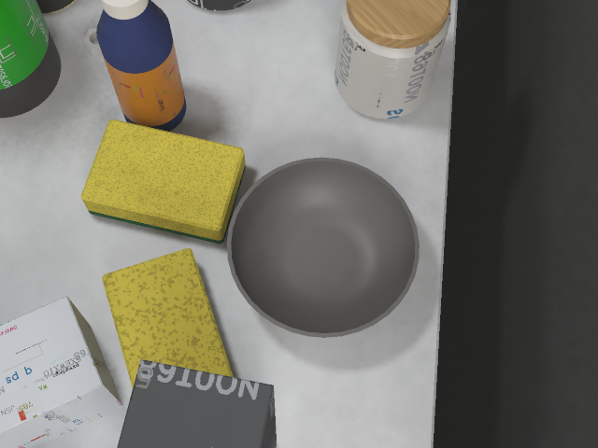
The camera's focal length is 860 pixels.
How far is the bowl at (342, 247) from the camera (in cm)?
60.0
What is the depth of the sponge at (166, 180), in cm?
62.8
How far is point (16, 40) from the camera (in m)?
0.607
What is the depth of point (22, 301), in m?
0.619
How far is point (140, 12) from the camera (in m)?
0.549
